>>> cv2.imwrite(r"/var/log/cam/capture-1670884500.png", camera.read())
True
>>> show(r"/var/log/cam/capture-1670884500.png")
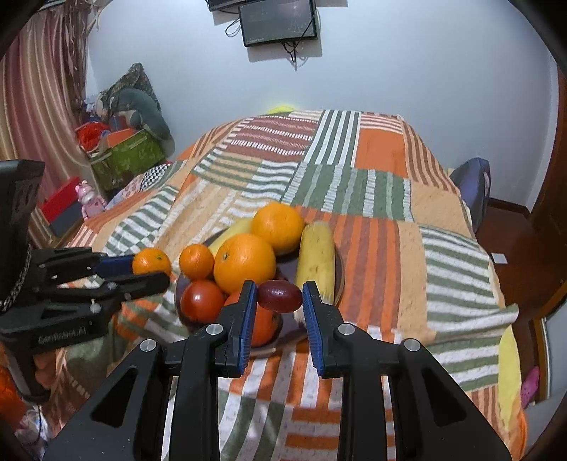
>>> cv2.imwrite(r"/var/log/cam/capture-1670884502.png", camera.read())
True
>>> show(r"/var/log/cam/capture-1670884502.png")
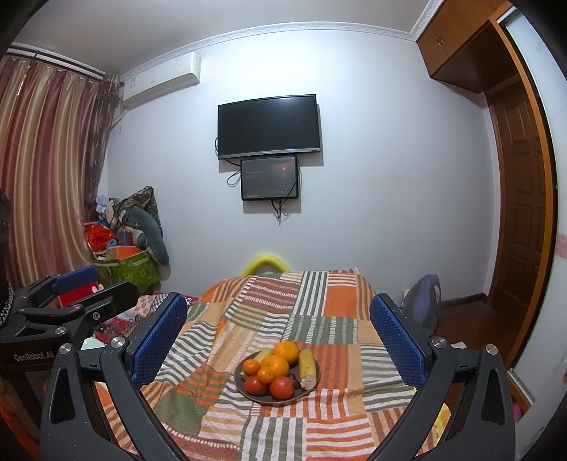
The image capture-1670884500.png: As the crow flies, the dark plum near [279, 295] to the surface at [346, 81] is 124 centimeters.
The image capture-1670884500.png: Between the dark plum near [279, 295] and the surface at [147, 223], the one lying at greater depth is the surface at [147, 223].
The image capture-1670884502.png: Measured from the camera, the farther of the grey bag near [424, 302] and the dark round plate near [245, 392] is the grey bag.
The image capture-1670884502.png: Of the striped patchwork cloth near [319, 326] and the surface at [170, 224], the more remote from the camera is the surface at [170, 224].
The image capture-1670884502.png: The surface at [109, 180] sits 170 centimeters from the camera.
